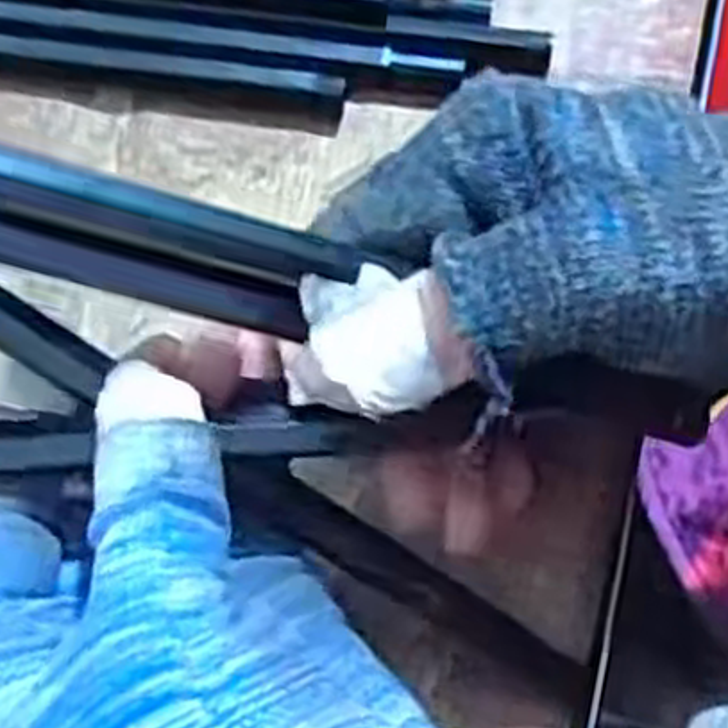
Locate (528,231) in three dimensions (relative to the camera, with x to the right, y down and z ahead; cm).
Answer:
(3.0, -2.4, 24.2)

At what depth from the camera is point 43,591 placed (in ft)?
0.815

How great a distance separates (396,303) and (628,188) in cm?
4.9

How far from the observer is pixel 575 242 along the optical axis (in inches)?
9.33

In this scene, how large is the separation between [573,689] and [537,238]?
0.374 ft

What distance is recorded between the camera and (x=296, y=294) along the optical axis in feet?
0.846

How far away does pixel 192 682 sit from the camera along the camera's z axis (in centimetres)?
20.6

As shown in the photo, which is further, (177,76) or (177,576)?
(177,76)

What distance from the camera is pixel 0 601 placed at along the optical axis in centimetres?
24.3

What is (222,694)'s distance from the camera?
8.12 inches

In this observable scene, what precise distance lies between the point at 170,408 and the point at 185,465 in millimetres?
14

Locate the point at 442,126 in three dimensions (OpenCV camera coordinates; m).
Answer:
(0.016, -0.048, 0.264)

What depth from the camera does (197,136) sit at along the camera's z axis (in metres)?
0.361

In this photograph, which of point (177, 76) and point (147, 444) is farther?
point (177, 76)

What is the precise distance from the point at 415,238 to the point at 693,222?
5.5 centimetres

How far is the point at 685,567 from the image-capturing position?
451 mm

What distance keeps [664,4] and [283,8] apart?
111 mm

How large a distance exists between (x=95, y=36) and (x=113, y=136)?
0.028 meters

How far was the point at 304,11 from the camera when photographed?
0.363 meters

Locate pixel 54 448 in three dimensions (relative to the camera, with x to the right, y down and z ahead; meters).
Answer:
(-0.060, 0.016, 0.251)
